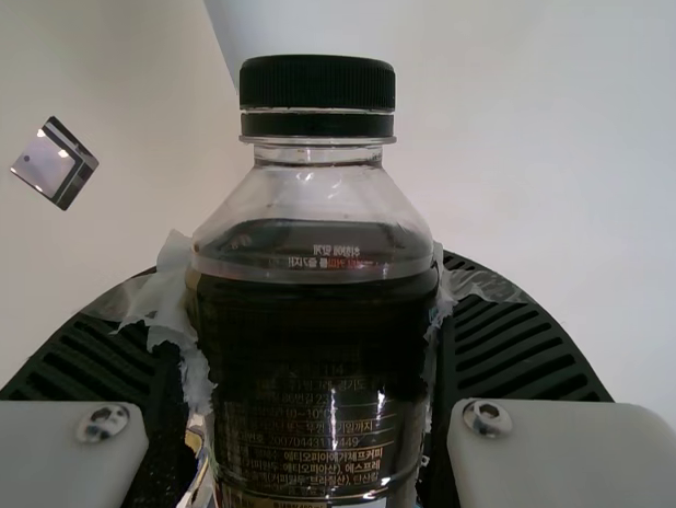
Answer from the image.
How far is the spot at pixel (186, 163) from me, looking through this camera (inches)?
19.7
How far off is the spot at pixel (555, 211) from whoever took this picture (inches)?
23.4
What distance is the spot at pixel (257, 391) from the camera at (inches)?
3.6
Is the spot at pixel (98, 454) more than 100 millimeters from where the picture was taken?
no
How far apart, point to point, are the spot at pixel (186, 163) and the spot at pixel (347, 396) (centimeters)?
46.7
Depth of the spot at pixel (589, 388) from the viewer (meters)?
0.078
